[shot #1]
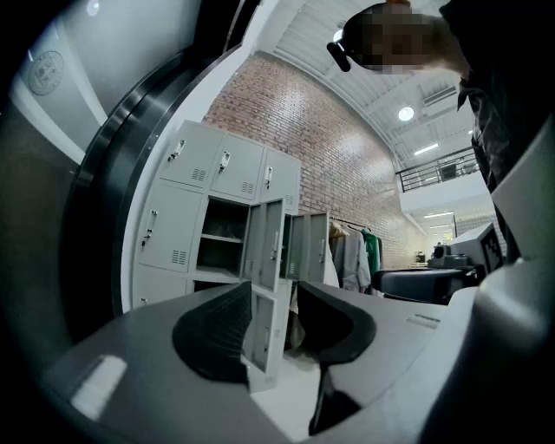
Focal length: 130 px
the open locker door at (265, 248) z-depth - 0.61 metres
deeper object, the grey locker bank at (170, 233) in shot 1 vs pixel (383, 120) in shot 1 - Pixel (383, 120) in shot 1
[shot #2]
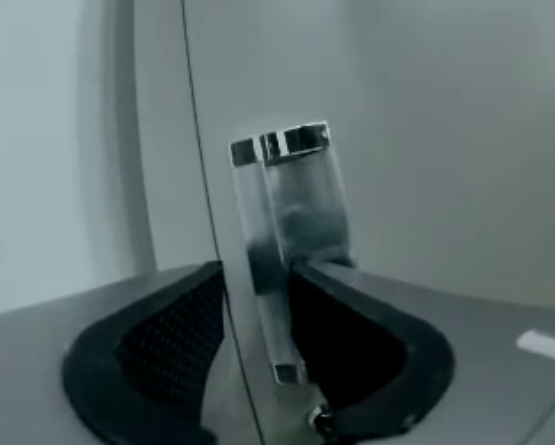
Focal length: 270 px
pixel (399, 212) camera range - 0.11 metres
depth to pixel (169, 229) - 0.11 metres
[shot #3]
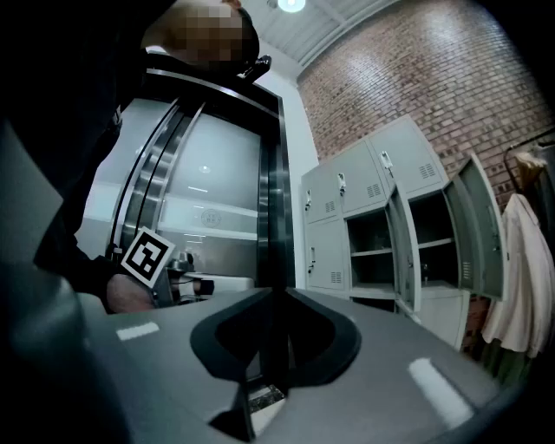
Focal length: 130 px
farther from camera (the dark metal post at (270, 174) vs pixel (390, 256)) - The dark metal post at (270, 174)
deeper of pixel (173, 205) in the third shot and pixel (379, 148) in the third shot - Pixel (173, 205) in the third shot
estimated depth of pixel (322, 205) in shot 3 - 0.90 metres
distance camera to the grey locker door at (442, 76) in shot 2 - 0.09 metres
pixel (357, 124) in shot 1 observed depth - 3.02 metres
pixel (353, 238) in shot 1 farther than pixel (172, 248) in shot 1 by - 0.70 metres
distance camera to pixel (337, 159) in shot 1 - 2.07 metres
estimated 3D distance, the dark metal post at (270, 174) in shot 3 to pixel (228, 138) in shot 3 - 0.55 metres
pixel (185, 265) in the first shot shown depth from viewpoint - 0.56 metres
